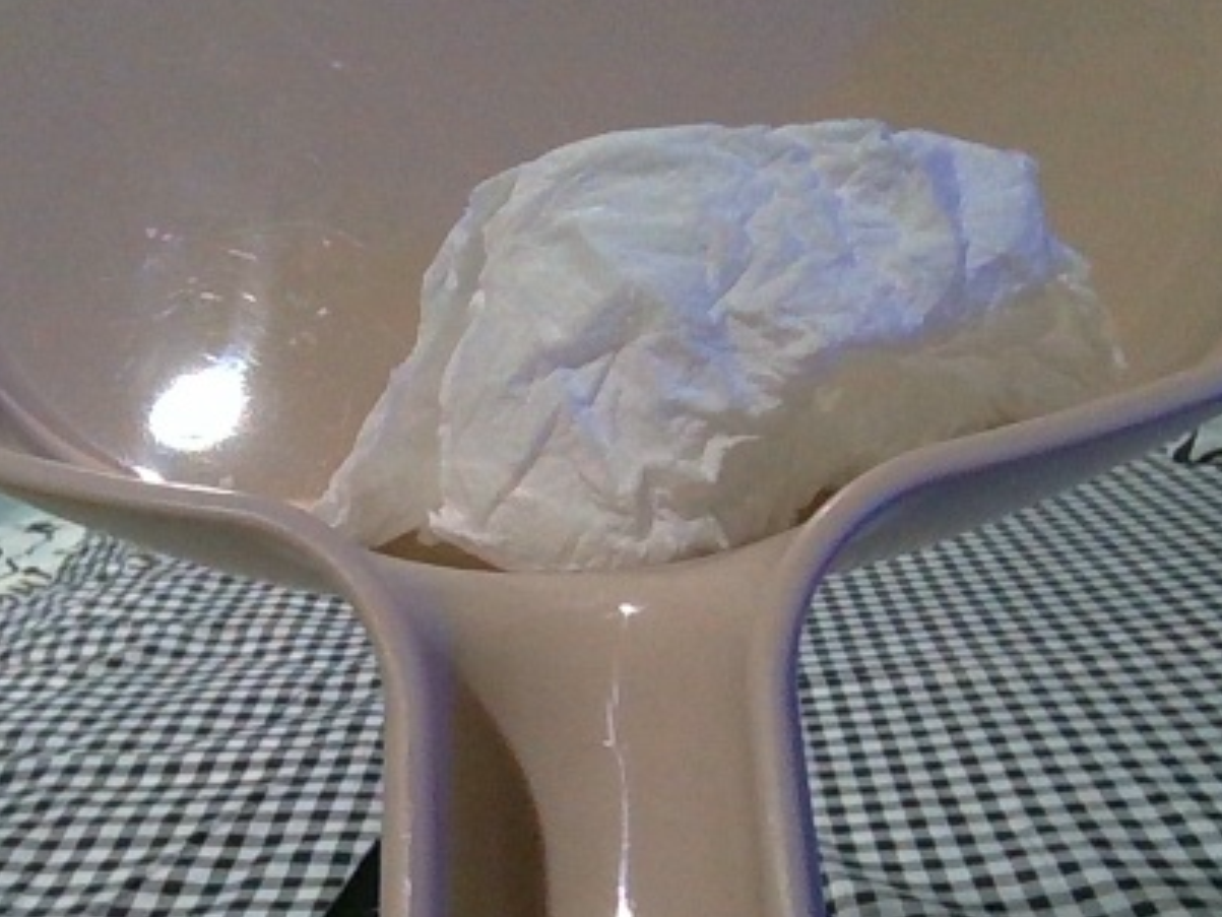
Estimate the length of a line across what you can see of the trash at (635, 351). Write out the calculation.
Real size ≈ 7.6 cm
Edges: (357, 437), (1047, 225)
Size in the image = √((1047 − 357)² + (437 − 225)²) = 722 px
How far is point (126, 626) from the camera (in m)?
1.001
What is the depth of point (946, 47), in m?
0.173
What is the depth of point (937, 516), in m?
0.089
